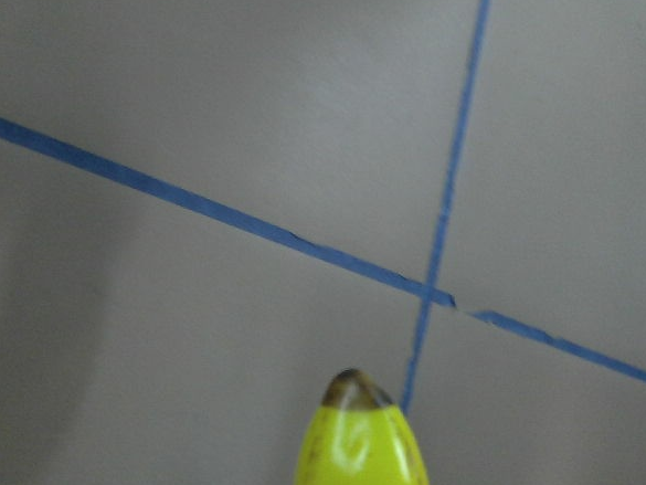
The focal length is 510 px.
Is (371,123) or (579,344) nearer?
(371,123)

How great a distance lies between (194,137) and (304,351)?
144 mm

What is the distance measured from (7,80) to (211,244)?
13.6 cm

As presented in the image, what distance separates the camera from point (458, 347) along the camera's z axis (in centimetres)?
35.4

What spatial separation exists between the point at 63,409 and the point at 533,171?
13.81 inches

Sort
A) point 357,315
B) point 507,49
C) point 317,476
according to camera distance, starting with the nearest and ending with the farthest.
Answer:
point 317,476 < point 357,315 < point 507,49

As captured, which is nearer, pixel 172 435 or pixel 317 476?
pixel 317 476

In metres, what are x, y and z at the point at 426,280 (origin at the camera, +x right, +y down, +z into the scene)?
(0.070, 0.026, 0.350)

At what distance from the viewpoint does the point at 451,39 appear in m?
0.374

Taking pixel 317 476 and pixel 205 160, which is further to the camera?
pixel 205 160

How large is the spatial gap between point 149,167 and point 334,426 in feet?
0.674

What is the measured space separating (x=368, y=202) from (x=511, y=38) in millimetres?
182

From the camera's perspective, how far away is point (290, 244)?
31.6 centimetres

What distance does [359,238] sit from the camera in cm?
33.4

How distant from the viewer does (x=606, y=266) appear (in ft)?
1.350

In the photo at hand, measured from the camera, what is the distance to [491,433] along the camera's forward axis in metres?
0.358

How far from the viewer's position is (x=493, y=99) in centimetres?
38.4

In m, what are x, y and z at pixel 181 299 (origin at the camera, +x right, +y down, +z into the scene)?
(-0.080, 0.033, 0.290)

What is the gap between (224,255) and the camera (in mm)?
301

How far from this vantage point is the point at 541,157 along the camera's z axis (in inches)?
15.59

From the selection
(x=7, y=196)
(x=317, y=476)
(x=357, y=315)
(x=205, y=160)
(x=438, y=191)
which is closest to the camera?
(x=317, y=476)

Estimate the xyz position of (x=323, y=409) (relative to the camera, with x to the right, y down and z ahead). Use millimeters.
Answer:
(0, 47, 142)

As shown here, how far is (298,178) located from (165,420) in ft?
0.530
